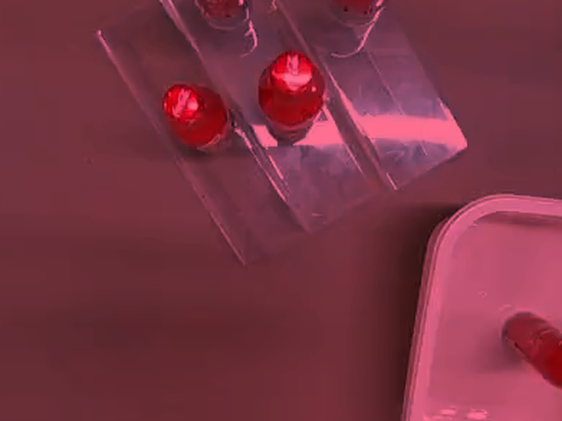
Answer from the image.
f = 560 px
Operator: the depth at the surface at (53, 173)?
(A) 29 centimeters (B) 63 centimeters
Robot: B
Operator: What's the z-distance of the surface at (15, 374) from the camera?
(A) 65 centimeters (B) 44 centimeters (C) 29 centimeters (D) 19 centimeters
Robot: A
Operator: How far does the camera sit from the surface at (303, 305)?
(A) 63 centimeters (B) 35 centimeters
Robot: A
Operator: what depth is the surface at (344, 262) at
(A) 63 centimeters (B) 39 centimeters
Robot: A
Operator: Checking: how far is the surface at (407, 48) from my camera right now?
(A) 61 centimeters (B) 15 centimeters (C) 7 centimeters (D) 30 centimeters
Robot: A
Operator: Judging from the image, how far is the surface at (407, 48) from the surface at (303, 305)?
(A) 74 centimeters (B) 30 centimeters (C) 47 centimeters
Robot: B
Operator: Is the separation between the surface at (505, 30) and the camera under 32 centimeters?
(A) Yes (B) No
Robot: B
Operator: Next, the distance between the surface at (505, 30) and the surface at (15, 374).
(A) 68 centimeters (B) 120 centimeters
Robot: A
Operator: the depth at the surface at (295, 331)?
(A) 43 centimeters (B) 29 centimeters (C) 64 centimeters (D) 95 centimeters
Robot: C
